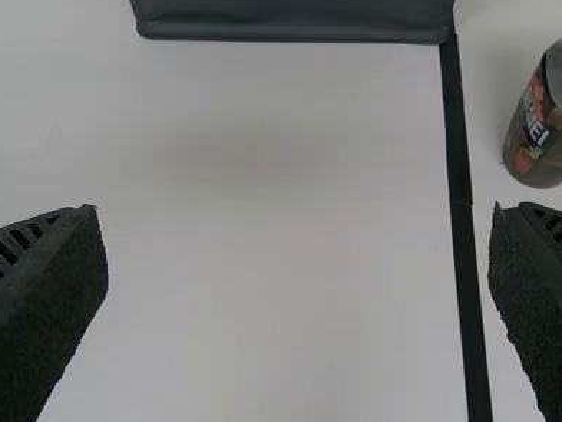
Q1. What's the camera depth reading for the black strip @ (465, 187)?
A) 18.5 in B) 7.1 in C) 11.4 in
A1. A)

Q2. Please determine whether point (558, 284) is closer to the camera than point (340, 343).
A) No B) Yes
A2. B)

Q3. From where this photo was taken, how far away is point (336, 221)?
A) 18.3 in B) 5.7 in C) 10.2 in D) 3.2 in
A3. A)

